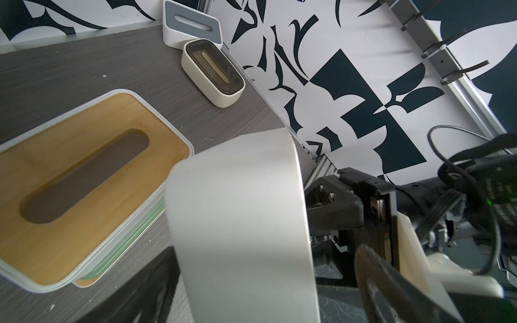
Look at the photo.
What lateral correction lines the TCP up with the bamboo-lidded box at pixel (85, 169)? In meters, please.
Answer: Best guess: 0.185 meters to the left.
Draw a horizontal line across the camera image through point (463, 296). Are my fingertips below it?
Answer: No.
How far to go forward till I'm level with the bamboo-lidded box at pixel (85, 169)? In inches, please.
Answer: 3.9 inches forward.
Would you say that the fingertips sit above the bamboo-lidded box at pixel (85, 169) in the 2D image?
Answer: No.
